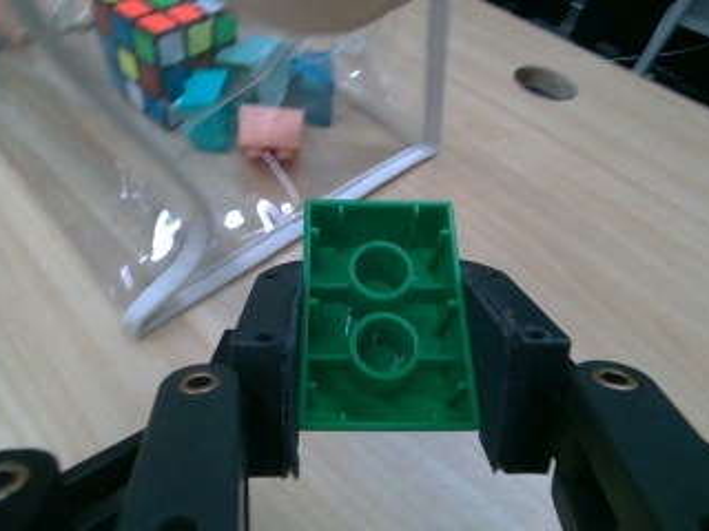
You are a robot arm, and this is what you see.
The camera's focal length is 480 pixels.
Where along the depth axis is point (5, 111), counting from the camera? Measure in cm.
=> Seen from the camera, point (5, 111) lies at a depth of 26.5 centimeters.
closest to cam between point (588, 122) and point (54, 217)?
=> Of the two, point (588, 122) and point (54, 217), the one nearest the camera is point (54, 217).
What's the camera's distance to point (457, 421)? Measure in cm.
=> In this image, the depth of point (457, 421) is roughly 8.6 centimeters.
Between point (120, 169) and point (510, 129), which is further from where the shot was taken?
=> Of point (510, 129) and point (120, 169), the one farther from the camera is point (510, 129).
